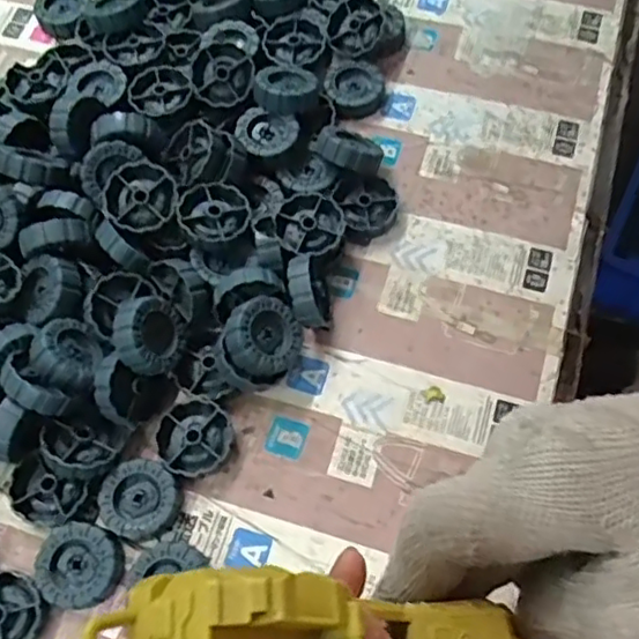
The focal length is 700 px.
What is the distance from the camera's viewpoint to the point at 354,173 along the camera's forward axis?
0.413 m

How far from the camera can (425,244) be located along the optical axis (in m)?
0.409

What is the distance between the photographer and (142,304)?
34.9cm

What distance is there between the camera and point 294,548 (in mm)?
342

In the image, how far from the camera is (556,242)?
40.6 cm

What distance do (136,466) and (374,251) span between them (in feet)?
0.582

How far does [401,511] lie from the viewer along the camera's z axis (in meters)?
0.348

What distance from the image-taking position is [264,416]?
0.370 meters

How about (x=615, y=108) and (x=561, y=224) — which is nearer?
(x=561, y=224)

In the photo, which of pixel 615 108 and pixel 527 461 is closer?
pixel 527 461

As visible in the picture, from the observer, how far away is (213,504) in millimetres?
352

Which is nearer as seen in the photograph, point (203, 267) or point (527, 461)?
point (527, 461)

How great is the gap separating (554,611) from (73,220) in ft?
0.965

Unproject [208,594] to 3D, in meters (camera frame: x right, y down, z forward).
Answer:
(-0.025, 0.062, 0.158)

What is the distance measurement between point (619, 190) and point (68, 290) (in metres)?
1.141

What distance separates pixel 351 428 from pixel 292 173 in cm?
15.5

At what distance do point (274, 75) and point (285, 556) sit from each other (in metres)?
0.279

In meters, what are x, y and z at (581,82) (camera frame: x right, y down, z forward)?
(0.166, -0.150, 0.446)

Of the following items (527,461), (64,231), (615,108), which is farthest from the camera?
(615,108)

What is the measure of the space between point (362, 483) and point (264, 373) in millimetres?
75

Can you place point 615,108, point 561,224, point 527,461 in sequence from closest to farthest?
point 527,461
point 561,224
point 615,108

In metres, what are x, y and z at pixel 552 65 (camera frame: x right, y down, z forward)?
(0.150, -0.163, 0.452)

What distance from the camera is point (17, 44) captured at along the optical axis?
0.490m
